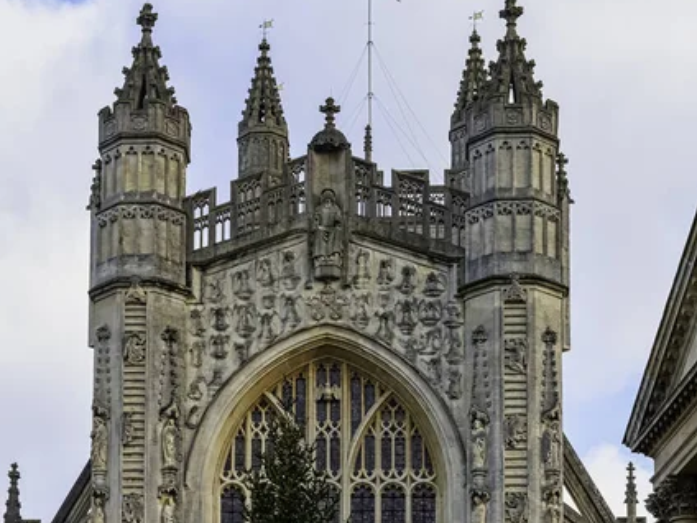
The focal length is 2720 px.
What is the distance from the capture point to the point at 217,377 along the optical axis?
2019 inches

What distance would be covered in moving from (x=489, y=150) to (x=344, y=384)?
5207 millimetres

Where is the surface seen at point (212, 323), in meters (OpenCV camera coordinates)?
(-2.57, 1.17, 51.62)

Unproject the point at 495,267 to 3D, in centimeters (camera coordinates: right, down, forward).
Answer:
(275, 11, 5086)

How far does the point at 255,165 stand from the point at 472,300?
13.2 m

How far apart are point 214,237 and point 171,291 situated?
1.70m

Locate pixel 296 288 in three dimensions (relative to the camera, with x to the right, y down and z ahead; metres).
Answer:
(-0.99, 0.52, 51.75)

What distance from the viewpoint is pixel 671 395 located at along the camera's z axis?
4269 centimetres

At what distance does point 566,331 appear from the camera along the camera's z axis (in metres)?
52.0

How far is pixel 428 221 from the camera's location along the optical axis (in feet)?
172

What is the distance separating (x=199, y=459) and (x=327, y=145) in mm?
6671

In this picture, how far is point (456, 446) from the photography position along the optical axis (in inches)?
1998

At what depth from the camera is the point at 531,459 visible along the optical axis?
5000 centimetres

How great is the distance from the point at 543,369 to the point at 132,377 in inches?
301

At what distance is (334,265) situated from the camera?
51625 millimetres

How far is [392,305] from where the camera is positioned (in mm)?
51570

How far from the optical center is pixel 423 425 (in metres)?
51.2

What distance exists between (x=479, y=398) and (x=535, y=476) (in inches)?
71.7
